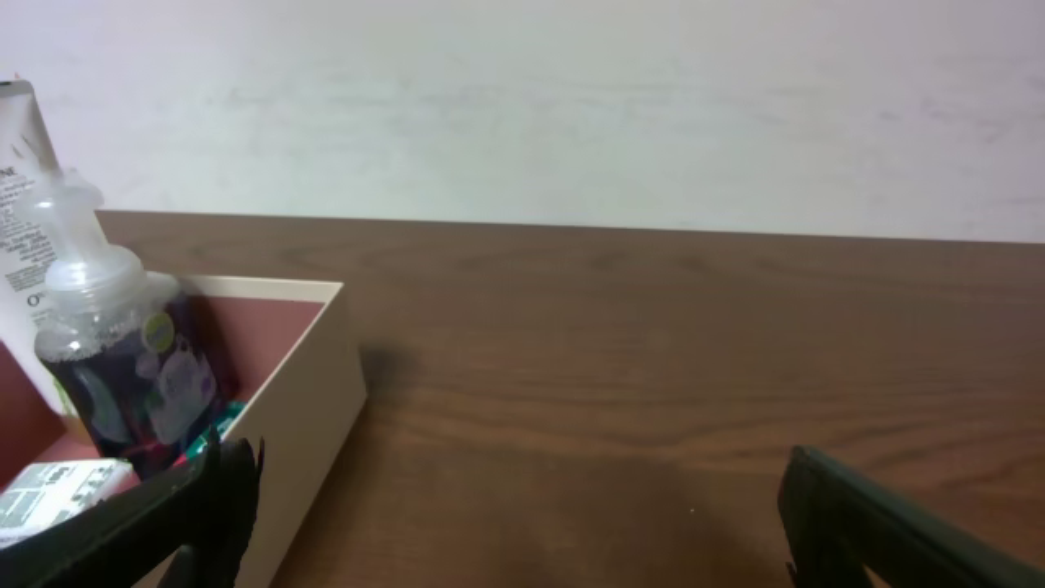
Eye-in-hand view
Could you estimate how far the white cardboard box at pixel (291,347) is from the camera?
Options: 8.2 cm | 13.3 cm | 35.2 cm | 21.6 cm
35.2 cm
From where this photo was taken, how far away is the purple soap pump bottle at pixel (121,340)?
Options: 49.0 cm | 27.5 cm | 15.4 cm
27.5 cm
